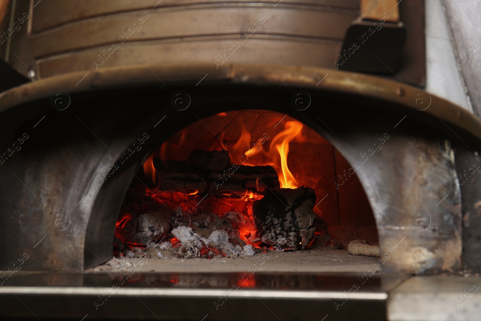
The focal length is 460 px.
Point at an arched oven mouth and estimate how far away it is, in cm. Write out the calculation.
Location: (242, 195)
Edges: (98, 183), (363, 190)
Size in the image = √((363 - 98)² + (190 - 183)²) = 265 px
Real size ≈ 50.5 cm
Distance = focal length × real size / size in the image = 460 × 50.5 / 265 = 87.7 cm
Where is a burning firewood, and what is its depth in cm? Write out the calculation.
Location: (216, 179)
Edges: (158, 175), (279, 184)
Size in the image = √((279 - 158)² + (184 - 175)²) = 121 px
Real size ≈ 22.7 cm
Distance = focal length × real size / size in the image = 460 × 22.7 / 121 = 86.3 cm
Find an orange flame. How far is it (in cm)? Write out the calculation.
Location: (284, 151)
Edges: (284, 187), (287, 121)
Size in the image = √((287 - 284)² + (187 - 121)²) = 66 px
Real size ≈ 13.9 cm
Distance = focal length × real size / size in the image = 460 × 13.9 / 66 = 96.9 cm
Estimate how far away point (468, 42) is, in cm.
65.8
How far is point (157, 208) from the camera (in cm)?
80.6
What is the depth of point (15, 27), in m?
0.660
